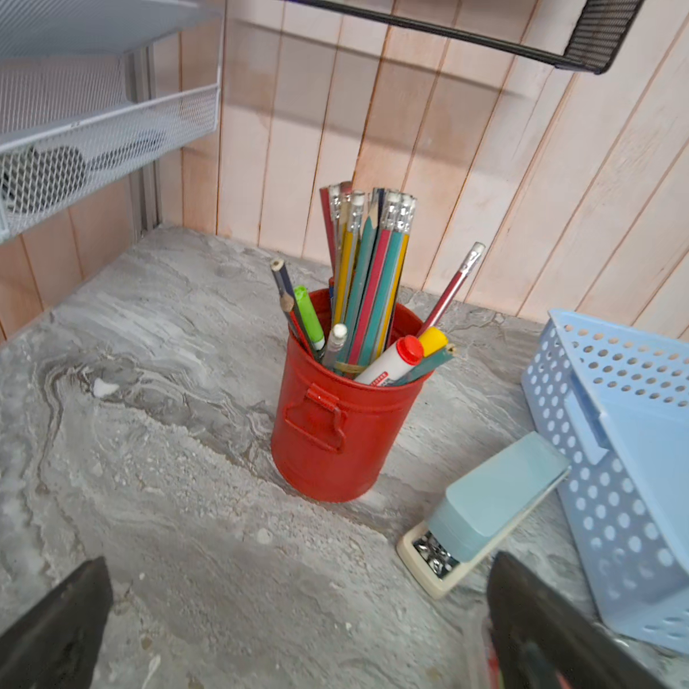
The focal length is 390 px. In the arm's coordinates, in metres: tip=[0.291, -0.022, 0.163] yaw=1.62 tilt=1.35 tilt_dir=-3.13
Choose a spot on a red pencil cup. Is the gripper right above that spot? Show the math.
Red pencil cup: pixel (328, 441)
Spot straight below the gripper: below the picture
Offset right in the picture ≈ 0.035 m
Offset up in the picture ≈ 0.111 m
Picture right, in the arm's axes = (cos(yaw), sin(yaw)) = (cos(1.62), sin(1.62)) = (-0.049, 0.999)
Picture up, in the arm's axes = (-sin(yaw), cos(yaw)) = (-0.999, -0.049)
Move = offset right × picture right + offset up × picture up = 0.035 × (-0.049, 0.999) + 0.111 × (-0.999, -0.049) = (-0.113, 0.030) m
Goal = tip + move = (0.291, -0.022) + (-0.113, 0.030) = (0.178, 0.008) m
Length of the move = √((-0.113)² + 0.030²) = 0.117 m
Lined up (within 0.02 m)? 0.117 ≥ 0.02, so no
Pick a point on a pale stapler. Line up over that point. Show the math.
Pale stapler: pixel (490, 507)
Spot straight below the gripper: below the picture
Offset right in the picture ≈ 0.129 m
Offset up in the picture ≈ 0.079 m
Picture right, in the arm's axes = (cos(yaw), sin(yaw)) = (cos(1.62), sin(1.62)) = (-0.049, 0.999)
Picture up, in the arm's axes = (-sin(yaw), cos(yaw)) = (-0.999, -0.049)
Move = offset right × picture right + offset up × picture up = 0.129 × (-0.049, 0.999) + 0.079 × (-0.999, -0.049) = (-0.085, 0.125) m
Goal = tip + move = (0.291, -0.022) + (-0.085, 0.125) = (0.206, 0.103) m
Length of the move = √((-0.085)² + 0.125²) = 0.151 m
Lined up before moving (within 0.02 m)? 0.151 ≥ 0.02, so no
